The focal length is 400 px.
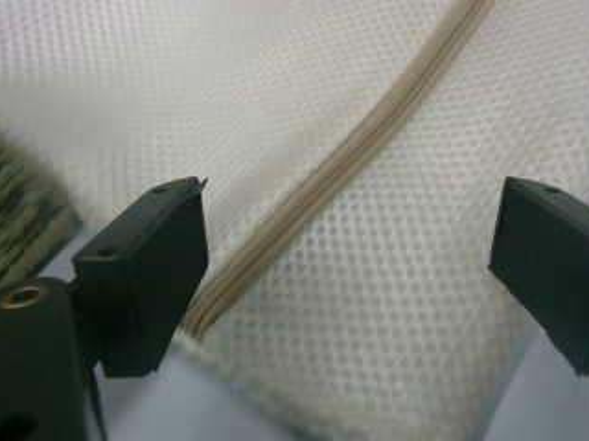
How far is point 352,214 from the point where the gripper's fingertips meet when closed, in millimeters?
19

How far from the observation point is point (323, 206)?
0.127m

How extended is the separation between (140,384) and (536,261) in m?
0.107

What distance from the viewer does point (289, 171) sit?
0.134 meters

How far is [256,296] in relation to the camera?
4.69 inches

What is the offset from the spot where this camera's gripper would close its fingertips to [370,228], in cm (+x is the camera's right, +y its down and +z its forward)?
(1.0, 0.7, 1.5)

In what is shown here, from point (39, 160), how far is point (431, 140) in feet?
0.451

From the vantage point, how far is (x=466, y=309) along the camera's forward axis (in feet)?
0.349

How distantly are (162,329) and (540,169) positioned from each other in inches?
4.43

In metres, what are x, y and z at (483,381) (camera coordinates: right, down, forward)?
(0.049, 0.042, 0.099)

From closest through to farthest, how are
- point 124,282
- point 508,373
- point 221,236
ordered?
1. point 124,282
2. point 508,373
3. point 221,236

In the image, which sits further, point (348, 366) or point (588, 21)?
point (588, 21)

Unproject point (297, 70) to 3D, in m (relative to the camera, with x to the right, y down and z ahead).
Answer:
(0.001, -0.059, 0.158)

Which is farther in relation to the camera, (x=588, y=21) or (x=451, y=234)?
(x=588, y=21)

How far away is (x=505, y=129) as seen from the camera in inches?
5.16

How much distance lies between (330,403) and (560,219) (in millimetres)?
70

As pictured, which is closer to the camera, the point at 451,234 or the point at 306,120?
the point at 451,234

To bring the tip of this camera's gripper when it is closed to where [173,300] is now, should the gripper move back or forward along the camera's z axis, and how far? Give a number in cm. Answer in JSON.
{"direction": "back", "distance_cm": 2.1}

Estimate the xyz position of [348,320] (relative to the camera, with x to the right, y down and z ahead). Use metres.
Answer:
(0.015, 0.028, 0.112)

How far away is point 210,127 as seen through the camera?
0.152 meters

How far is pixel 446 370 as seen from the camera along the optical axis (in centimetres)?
10.1

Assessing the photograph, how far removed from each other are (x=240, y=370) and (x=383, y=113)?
9.7 cm

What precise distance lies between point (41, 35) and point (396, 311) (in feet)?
0.605

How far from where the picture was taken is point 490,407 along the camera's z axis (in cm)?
9.8

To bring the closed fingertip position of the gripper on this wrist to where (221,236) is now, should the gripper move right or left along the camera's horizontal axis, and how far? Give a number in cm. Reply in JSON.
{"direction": "left", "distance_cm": 3.5}

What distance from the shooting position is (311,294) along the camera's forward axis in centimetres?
11.7

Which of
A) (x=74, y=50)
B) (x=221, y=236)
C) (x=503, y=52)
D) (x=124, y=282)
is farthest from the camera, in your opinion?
(x=74, y=50)
